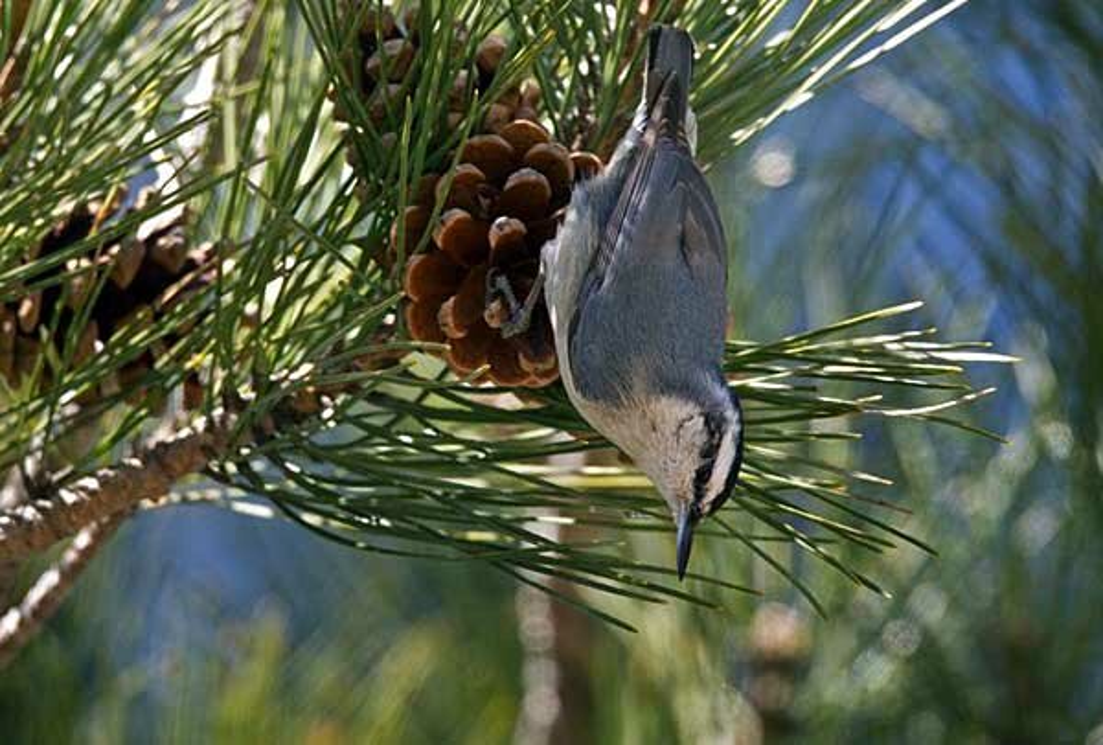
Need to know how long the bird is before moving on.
12.0 cm

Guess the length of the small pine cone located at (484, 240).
5.8 cm

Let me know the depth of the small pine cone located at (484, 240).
56.9 cm

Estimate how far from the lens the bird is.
66.4 cm

